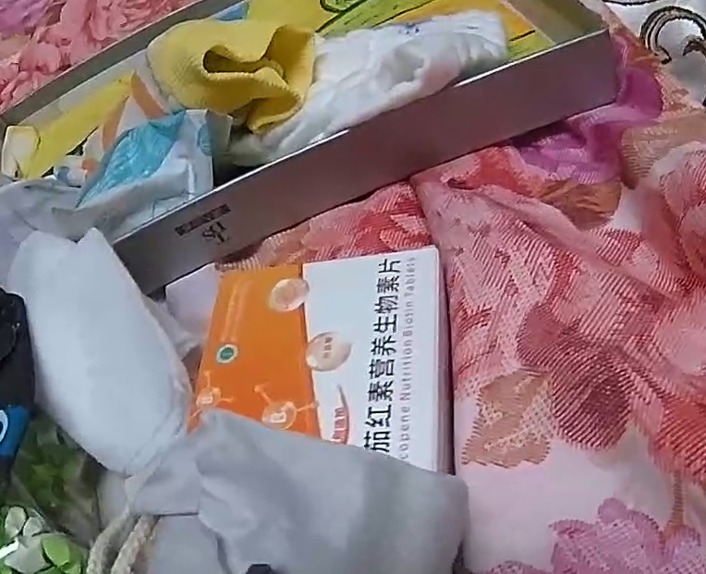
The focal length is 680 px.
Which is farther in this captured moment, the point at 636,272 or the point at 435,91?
the point at 435,91

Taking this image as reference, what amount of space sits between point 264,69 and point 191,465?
0.16 m

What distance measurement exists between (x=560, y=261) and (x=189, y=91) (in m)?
0.16

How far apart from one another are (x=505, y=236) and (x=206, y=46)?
0.460ft

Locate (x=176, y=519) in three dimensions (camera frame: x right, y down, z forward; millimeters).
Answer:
(-49, 62, 176)

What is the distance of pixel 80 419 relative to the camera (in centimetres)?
20.9

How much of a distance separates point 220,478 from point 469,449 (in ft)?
0.23

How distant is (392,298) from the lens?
8.44 inches

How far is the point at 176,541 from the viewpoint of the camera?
172 millimetres

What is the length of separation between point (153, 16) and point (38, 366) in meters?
0.39

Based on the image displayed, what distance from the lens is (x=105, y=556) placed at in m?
0.19

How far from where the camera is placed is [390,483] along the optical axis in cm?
15.5

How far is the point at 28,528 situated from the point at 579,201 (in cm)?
23.4

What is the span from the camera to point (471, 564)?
0.16 m

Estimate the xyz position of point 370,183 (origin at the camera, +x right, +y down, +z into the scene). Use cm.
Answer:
(0.7, -4.3, 28.3)

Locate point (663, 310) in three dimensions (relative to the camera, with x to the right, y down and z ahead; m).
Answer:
(0.098, 0.004, 0.202)

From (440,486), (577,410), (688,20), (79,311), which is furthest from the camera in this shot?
(688,20)

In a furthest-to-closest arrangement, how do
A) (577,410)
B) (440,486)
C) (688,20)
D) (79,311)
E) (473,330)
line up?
(688,20) > (79,311) > (473,330) > (577,410) > (440,486)

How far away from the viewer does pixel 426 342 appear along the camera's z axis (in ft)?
0.66

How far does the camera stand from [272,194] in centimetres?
27.4

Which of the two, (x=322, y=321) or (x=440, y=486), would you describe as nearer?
(x=440, y=486)

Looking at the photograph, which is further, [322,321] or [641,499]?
[322,321]

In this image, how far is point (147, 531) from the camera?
0.603ft
